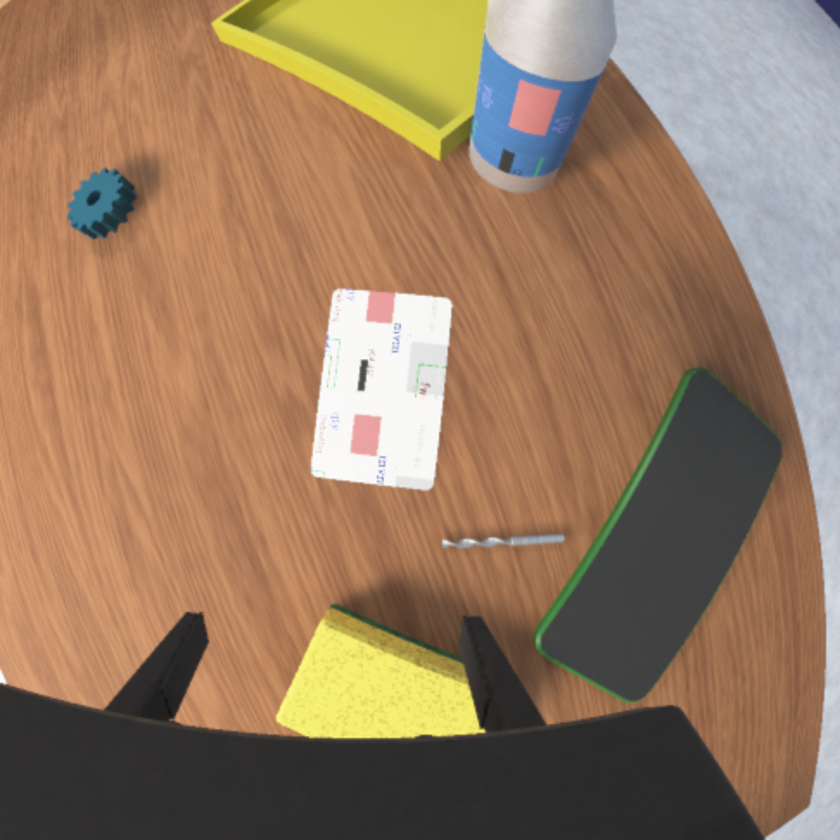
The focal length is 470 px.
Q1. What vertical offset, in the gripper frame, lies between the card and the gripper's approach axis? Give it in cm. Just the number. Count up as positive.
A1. 4.5

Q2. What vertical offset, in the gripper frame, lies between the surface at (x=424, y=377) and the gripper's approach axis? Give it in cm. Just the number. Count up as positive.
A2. 5.0

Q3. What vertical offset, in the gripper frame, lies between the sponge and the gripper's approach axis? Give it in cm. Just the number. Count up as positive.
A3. -6.8

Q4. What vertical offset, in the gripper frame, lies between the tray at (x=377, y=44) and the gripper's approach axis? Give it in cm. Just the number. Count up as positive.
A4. 25.0

